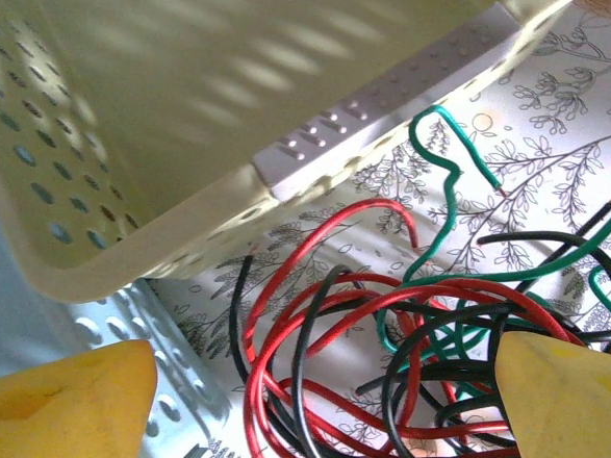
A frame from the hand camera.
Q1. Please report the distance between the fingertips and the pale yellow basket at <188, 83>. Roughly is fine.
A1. 16 centimeters

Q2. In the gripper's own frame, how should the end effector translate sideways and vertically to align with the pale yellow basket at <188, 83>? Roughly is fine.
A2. 7 centimeters to the left and 4 centimeters up

